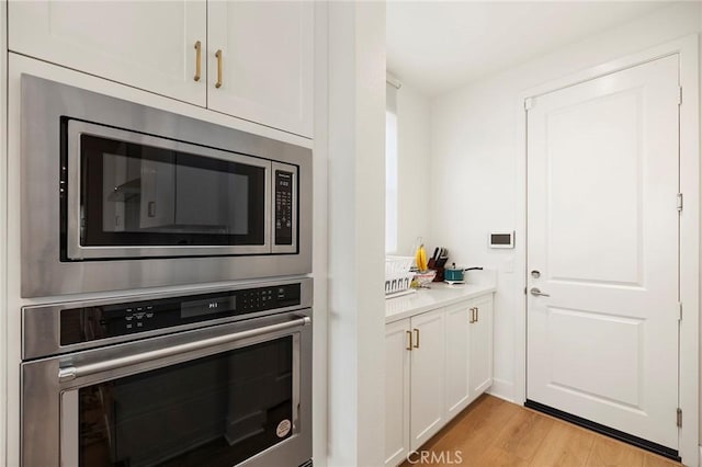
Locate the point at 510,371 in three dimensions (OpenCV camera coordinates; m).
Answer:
(1.27, 1.09, 2.54)

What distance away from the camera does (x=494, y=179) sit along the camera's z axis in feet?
8.76

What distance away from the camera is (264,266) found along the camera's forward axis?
1.01 m

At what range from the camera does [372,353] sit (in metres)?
1.16

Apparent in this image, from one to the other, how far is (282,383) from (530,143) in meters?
2.46

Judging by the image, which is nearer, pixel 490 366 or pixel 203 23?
pixel 203 23

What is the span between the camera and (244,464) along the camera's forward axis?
3.08 feet

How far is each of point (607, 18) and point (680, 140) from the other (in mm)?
885

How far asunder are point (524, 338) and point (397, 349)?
4.58 ft

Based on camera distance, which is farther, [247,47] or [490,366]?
[490,366]

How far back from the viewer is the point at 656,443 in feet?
6.31

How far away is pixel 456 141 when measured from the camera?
2.93 m

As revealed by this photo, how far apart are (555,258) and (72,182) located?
2683mm

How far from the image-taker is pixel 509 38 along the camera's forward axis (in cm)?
221

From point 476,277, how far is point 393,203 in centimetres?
96

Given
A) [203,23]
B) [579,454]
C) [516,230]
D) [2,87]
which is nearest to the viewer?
[2,87]

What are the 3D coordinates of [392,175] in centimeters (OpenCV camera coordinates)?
(35, -49, 272)

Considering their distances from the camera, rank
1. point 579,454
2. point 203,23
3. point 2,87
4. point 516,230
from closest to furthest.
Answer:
point 2,87
point 203,23
point 579,454
point 516,230

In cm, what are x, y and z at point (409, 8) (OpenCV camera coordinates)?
(35, -134, 190)

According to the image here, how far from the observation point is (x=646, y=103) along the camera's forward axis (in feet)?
6.44

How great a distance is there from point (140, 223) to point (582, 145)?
8.64ft

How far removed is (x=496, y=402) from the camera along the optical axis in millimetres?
2506

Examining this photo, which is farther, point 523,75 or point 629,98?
point 523,75
